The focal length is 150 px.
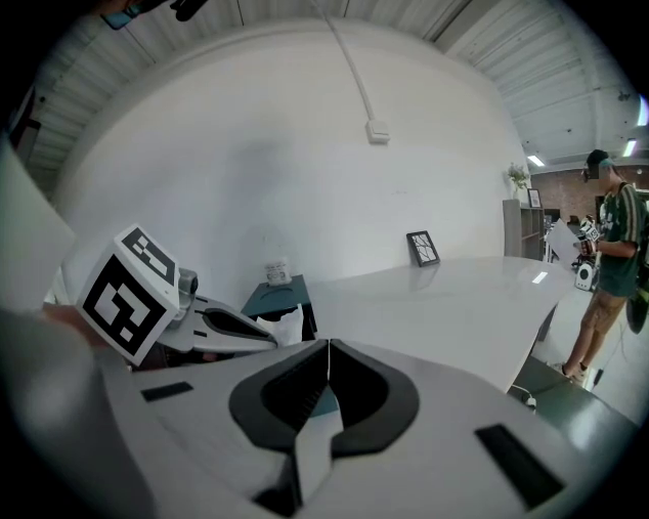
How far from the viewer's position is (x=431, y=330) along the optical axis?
23.6cm

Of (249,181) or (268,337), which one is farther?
(249,181)

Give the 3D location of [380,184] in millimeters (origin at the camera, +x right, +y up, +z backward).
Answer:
(228, 307, -577)

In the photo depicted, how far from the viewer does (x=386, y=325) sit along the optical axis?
11.24 inches

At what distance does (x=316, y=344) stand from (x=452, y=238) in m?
0.90

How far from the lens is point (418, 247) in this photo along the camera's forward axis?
23.61 inches

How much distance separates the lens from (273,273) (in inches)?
17.17

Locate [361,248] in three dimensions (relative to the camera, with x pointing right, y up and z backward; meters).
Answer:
(0.149, 0.045, -0.606)

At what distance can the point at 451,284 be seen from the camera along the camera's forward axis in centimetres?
38.2

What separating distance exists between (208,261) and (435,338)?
0.73 meters

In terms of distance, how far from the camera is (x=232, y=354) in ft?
0.40

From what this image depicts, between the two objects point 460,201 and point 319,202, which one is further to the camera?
point 460,201

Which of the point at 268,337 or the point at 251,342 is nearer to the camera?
the point at 251,342

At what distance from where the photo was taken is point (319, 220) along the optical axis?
1.865 ft

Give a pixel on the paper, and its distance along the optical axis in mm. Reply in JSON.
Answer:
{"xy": [283, 328], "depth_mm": 190}

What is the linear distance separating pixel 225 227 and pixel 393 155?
75.3 centimetres

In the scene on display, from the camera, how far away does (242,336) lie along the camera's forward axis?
0.14 meters

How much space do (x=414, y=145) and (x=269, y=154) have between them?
2.118 feet
